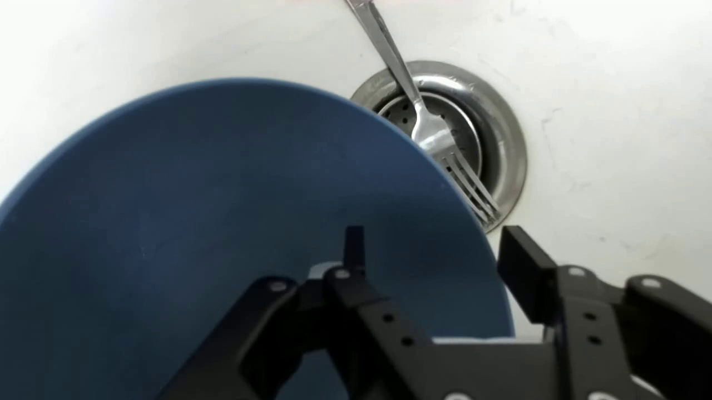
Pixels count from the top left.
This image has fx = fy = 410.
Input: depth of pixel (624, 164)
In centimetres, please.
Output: roughly 24.1 cm
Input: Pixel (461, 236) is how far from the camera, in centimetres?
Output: roughly 18.1 cm
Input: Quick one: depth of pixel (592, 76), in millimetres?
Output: roughly 252 mm
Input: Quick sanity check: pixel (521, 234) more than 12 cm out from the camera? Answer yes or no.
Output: yes
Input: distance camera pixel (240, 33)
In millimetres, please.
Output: roughly 231 mm
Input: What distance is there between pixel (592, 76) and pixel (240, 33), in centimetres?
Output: roughly 21.3 cm
